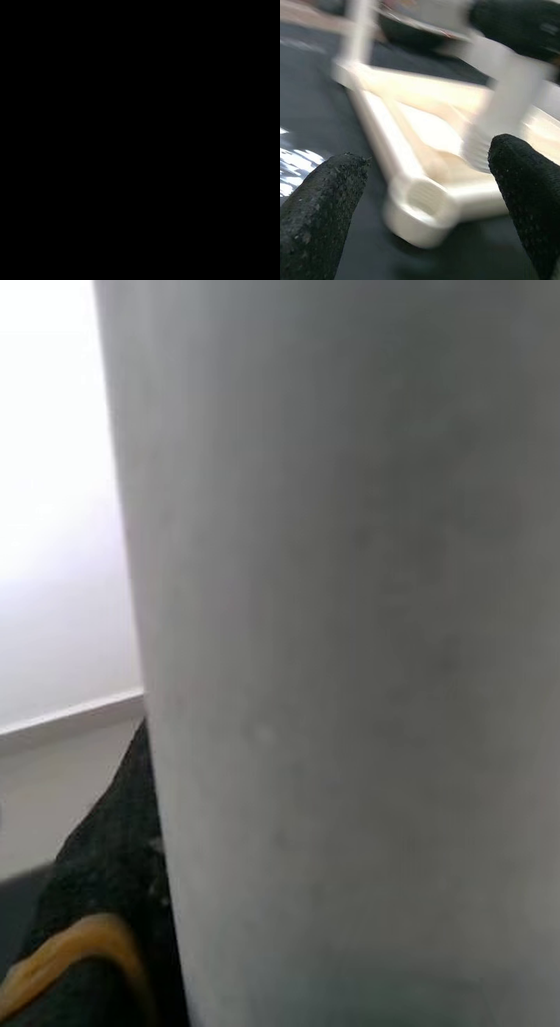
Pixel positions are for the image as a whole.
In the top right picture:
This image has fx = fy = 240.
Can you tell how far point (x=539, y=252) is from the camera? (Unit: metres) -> ~0.067 m.
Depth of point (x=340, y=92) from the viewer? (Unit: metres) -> ~0.446 m.
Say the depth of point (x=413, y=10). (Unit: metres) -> ~0.895 m.
